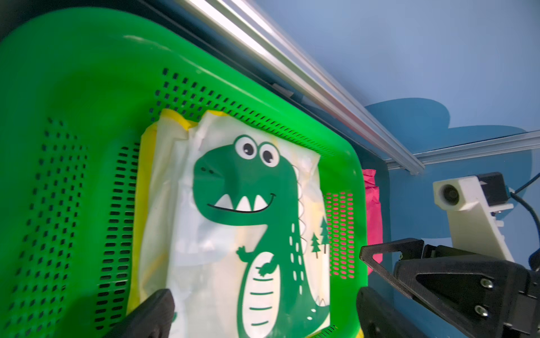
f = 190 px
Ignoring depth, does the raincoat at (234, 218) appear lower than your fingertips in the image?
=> No.
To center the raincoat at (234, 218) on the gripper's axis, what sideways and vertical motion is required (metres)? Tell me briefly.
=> Move the gripper 0.031 metres left and 0.024 metres down.
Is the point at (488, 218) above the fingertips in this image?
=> Yes.
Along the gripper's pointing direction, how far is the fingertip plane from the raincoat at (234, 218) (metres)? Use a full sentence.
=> The approach depth from the fingertips to the raincoat at (234, 218) is about 0.076 metres.
